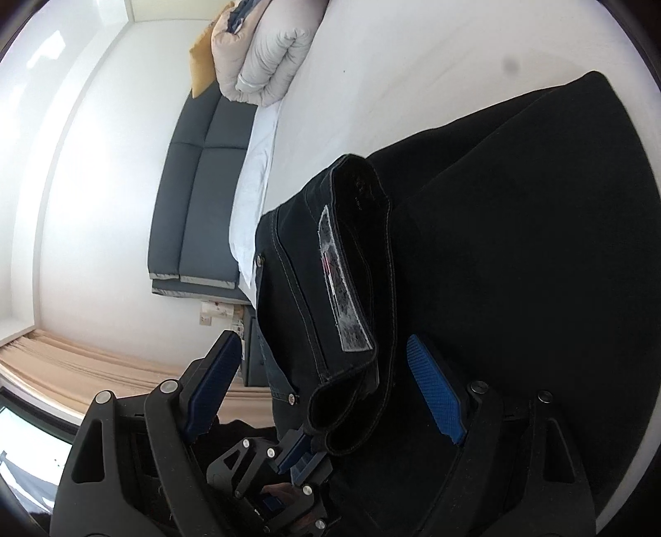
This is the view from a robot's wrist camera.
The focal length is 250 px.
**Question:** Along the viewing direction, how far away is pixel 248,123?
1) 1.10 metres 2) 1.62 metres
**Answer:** 2

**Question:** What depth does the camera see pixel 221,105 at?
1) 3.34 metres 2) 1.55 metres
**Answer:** 2

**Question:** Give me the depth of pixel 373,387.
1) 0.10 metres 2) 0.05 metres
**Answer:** 1

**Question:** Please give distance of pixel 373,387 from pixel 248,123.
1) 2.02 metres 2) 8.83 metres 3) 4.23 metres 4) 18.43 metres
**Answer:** 1

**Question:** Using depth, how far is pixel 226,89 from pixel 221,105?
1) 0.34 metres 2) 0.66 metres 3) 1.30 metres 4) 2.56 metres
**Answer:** 2

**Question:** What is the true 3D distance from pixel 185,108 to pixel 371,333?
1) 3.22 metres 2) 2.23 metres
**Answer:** 2

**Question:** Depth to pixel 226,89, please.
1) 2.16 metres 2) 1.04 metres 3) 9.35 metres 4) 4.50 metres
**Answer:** 2

